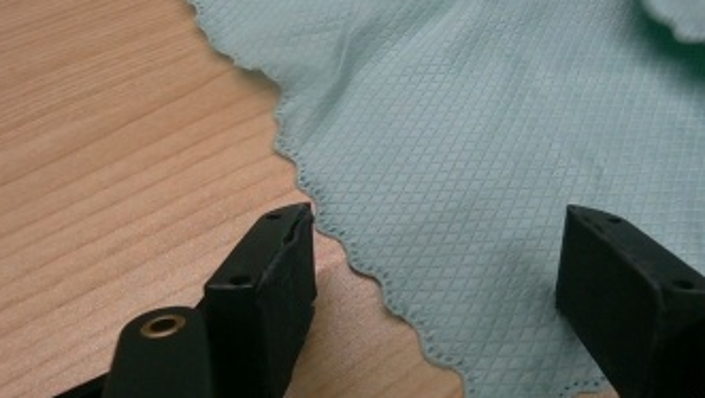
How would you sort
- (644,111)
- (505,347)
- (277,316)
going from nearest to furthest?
(277,316) < (505,347) < (644,111)

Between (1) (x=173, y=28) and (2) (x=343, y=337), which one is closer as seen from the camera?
(2) (x=343, y=337)

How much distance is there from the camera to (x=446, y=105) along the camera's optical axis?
0.137 m

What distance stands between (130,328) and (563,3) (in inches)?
6.47

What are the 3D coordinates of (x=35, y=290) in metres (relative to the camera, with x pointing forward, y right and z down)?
(0.114, -0.074, 0.022)

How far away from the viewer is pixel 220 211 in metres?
0.123

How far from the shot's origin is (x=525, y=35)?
152 millimetres

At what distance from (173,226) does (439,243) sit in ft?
0.221

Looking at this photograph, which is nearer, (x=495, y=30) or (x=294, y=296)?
(x=294, y=296)

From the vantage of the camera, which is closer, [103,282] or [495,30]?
[103,282]

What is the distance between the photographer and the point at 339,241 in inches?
4.54

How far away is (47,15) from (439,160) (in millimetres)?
147

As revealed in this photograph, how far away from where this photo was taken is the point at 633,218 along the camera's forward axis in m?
0.112

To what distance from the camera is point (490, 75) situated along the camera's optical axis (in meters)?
0.143

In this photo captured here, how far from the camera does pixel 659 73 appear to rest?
5.43 inches

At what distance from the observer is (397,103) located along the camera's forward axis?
0.456 ft

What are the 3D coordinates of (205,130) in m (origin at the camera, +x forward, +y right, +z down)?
(0.138, -0.042, -0.020)

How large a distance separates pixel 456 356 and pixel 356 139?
6.5cm

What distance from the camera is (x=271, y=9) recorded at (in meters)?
0.166

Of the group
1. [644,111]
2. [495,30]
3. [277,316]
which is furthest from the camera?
[495,30]

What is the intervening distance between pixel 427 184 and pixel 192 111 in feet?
0.240

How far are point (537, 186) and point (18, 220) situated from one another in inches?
5.32

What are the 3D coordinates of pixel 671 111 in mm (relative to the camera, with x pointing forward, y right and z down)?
(130, 95, -26)
